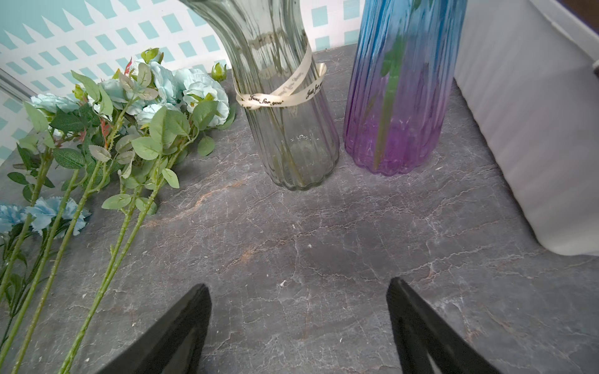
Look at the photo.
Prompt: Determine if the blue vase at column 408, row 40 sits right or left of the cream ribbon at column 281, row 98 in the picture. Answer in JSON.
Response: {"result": "right"}

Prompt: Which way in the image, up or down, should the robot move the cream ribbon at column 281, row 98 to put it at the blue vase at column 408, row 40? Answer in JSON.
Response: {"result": "up"}

